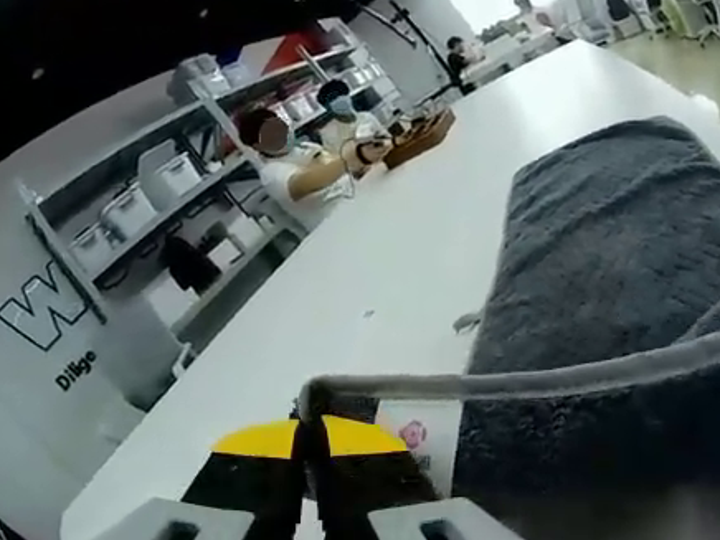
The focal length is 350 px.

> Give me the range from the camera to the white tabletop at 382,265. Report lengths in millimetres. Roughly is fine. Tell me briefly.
About 630 mm.
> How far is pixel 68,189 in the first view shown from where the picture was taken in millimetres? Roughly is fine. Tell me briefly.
Around 1489 mm.
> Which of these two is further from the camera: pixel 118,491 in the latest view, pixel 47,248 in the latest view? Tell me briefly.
Pixel 47,248 in the latest view.
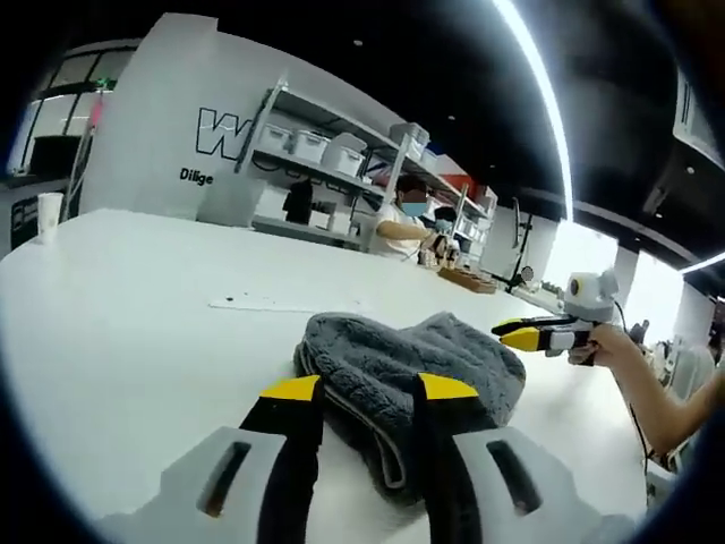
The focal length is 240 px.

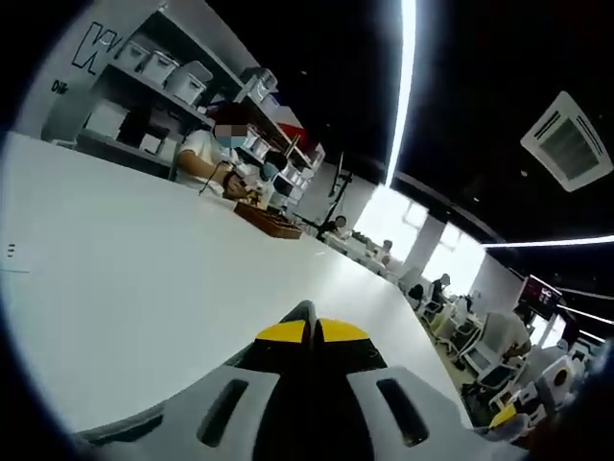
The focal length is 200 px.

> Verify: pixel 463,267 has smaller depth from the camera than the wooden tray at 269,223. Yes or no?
No
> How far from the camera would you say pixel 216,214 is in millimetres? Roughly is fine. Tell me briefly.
Around 675 mm.
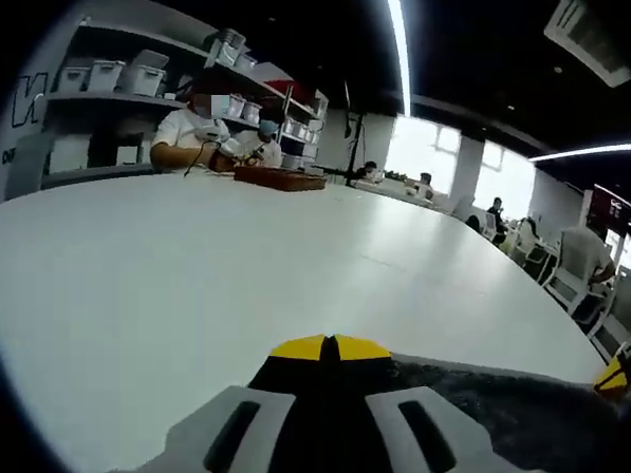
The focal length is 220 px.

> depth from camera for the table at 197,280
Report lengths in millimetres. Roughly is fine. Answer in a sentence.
Its depth is about 155 mm.
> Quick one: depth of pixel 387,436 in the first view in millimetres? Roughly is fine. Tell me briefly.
Around 92 mm.
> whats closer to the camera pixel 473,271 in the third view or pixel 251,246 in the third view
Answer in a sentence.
Pixel 251,246 in the third view is in front.
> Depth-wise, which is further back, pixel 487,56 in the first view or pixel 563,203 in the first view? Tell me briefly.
Pixel 487,56 in the first view.
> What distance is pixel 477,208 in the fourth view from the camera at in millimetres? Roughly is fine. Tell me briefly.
4327 mm from the camera.
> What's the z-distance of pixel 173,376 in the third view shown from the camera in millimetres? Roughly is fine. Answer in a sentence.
It's roughly 103 mm from the lens.
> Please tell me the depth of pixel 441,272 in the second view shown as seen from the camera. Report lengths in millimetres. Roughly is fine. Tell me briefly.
Approximately 1252 mm.
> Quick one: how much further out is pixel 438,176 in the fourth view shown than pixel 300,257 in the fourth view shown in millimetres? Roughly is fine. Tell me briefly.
Close to 4473 mm.
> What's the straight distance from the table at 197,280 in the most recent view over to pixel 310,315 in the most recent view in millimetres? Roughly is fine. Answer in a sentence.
The distance is about 91 mm.
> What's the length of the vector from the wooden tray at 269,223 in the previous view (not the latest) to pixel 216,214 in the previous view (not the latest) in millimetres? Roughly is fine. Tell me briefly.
approx 237 mm
